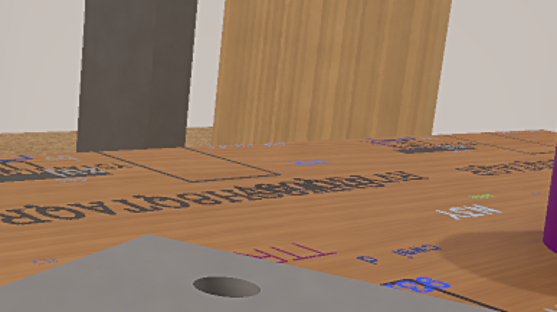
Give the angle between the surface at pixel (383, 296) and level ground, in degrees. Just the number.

0

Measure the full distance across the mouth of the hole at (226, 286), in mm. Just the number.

21

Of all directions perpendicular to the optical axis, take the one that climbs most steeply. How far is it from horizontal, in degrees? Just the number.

81

